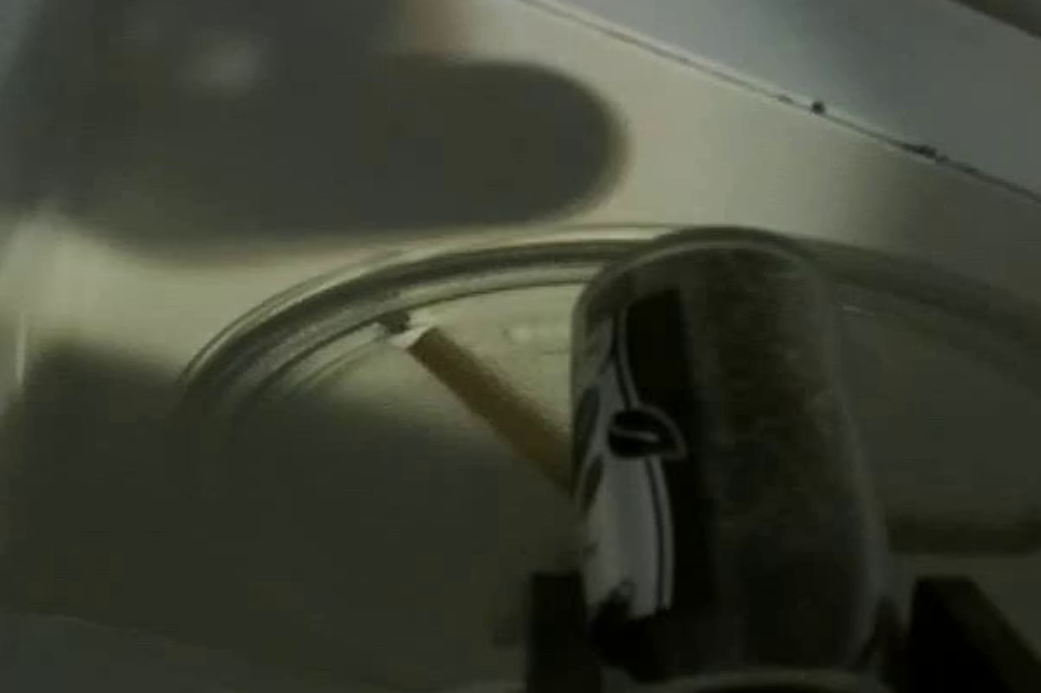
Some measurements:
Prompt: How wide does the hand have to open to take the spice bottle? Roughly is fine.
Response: A gripper closing on the spice bottle needs an opening of about 40mm.

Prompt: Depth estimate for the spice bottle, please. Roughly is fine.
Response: By my estimate, the spice bottle is 171mm from the camera.

